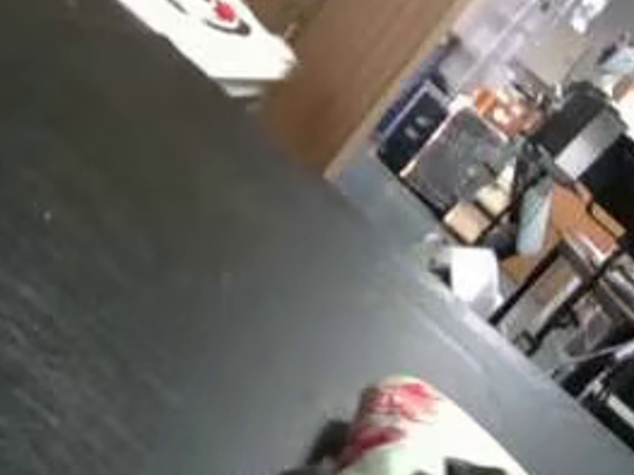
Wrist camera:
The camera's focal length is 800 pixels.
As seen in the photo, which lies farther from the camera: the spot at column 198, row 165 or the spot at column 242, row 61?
the spot at column 242, row 61
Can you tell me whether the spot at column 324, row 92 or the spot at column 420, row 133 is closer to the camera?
the spot at column 324, row 92
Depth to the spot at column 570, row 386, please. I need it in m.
2.29m
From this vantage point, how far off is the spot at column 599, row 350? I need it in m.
2.27m
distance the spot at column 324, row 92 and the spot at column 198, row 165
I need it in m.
0.78m
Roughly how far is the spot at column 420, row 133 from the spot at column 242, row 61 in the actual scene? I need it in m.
6.65m
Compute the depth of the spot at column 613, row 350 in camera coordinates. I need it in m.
2.21m
